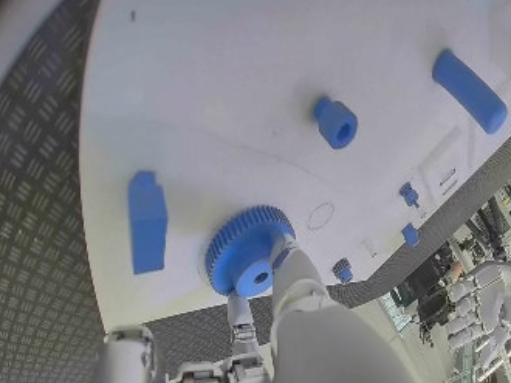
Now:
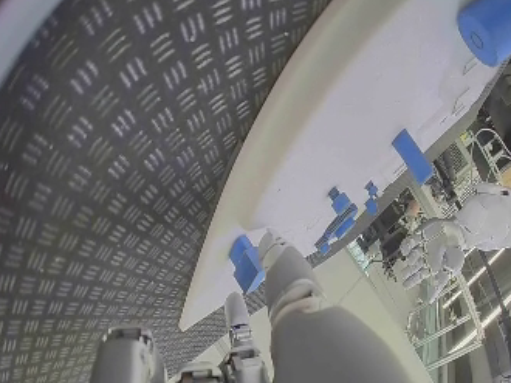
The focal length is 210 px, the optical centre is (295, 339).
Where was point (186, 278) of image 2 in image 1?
[78, 237]
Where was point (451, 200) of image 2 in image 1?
[498, 256]
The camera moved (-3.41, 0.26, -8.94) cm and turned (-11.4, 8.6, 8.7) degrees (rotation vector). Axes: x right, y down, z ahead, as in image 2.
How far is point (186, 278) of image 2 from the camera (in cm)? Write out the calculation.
In image 1: (78, 237)
Lens distortion: too large to triangulate
Depth by eye ~ 12.5 cm
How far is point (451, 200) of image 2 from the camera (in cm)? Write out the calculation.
In image 1: (498, 256)
Lens distortion: too large to triangulate
Depth by eye ~ 63.6 cm
